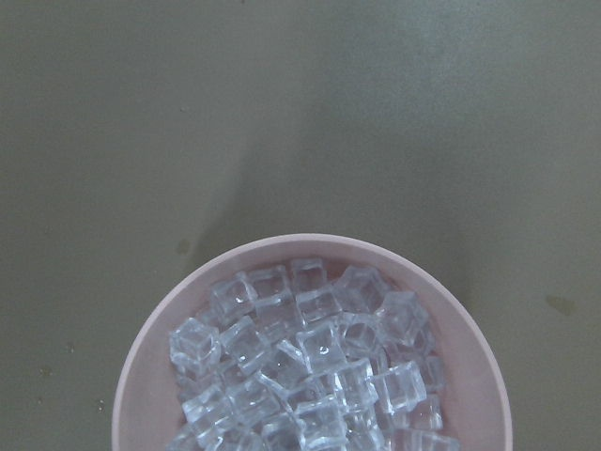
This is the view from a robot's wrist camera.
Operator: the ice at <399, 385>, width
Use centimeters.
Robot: 3
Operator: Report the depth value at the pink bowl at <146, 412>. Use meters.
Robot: 0.25
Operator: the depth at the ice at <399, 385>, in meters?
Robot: 0.26
